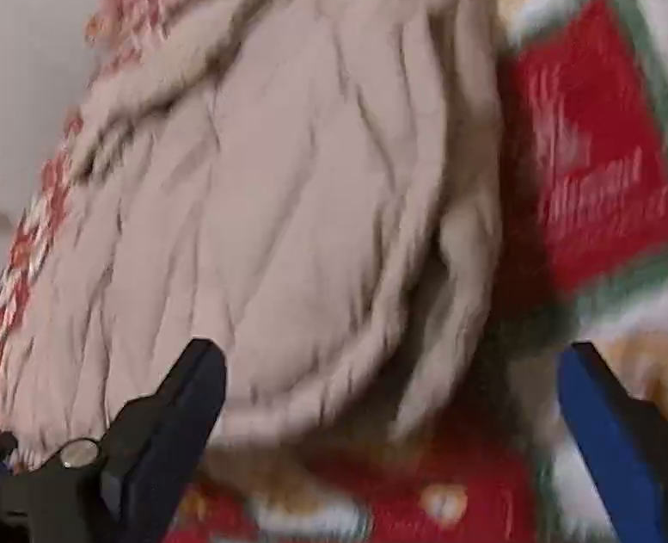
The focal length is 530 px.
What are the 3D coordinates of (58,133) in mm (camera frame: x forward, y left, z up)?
(2157, 1295, 597)

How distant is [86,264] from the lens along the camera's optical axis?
1.146 feet

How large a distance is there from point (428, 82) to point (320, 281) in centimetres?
7.1

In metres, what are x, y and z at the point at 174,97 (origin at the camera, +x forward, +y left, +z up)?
(0.376, 0.125, 0.129)

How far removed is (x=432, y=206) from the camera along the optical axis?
0.141 metres

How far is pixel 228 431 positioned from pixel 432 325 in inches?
3.16

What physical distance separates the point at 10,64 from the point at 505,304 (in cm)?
263.3

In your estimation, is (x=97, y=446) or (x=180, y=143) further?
(x=180, y=143)

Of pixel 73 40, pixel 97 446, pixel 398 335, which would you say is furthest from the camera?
pixel 73 40

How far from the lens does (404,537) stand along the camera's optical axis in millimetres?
188

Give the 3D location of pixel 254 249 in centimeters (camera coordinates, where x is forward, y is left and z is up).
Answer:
(19.9, 3.0, 0.8)

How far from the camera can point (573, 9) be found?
16.0cm

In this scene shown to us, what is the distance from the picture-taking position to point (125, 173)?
376mm

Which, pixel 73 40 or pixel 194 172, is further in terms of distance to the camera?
pixel 73 40

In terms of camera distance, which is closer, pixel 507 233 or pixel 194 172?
pixel 507 233

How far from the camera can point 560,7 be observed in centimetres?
16.5

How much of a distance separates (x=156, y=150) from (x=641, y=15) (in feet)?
0.995

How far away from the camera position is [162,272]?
0.847 ft

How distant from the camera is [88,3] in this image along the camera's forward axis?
197.9cm

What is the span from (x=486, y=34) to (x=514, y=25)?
0.018m

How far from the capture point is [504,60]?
0.589 feet

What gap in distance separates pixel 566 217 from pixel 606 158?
0.021m

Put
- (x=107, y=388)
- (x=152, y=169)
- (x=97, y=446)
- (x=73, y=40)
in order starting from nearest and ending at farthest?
(x=97, y=446) < (x=107, y=388) < (x=152, y=169) < (x=73, y=40)
